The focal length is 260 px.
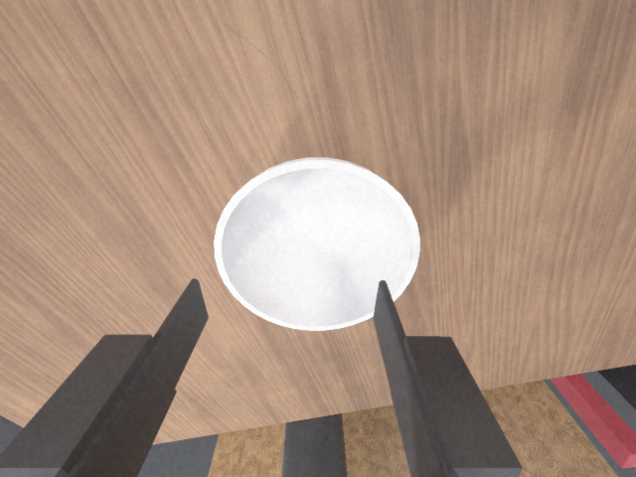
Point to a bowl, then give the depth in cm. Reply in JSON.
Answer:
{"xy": [316, 243], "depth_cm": 15.7}

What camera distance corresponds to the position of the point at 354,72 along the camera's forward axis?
11.5 cm

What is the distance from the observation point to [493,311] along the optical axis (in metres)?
0.194

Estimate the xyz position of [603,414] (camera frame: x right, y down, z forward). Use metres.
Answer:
(1.170, 0.722, 1.059)

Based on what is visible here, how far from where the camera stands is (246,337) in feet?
0.674

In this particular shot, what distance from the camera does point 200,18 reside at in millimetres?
105

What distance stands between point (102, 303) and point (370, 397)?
0.796ft

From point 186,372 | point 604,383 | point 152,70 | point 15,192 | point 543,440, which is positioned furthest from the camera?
point 604,383

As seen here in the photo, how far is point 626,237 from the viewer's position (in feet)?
0.531

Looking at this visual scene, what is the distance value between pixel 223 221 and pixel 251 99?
0.059 m

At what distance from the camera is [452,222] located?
0.155m

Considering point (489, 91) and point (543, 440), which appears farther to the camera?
point (543, 440)

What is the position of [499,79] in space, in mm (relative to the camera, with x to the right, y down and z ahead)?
(82, -72, 117)

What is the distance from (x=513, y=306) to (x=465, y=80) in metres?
0.163

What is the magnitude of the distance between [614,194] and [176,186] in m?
0.246

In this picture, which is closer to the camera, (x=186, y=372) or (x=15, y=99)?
(x=15, y=99)

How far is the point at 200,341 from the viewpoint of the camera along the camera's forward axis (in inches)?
8.16

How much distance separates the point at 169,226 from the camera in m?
0.153
